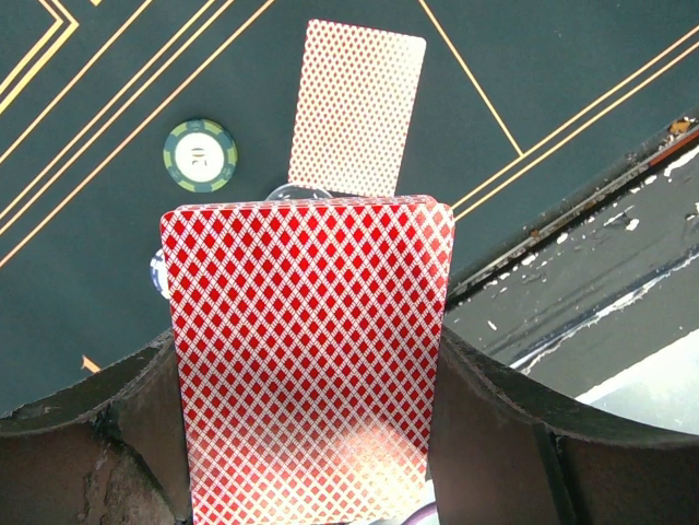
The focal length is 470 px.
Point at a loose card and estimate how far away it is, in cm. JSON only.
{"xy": [357, 108], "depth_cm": 26.0}
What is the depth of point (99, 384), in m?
0.087
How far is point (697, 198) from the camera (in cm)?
28.4
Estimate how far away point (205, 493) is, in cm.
11.9
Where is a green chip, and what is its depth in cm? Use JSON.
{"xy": [200, 154], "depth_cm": 26.3}
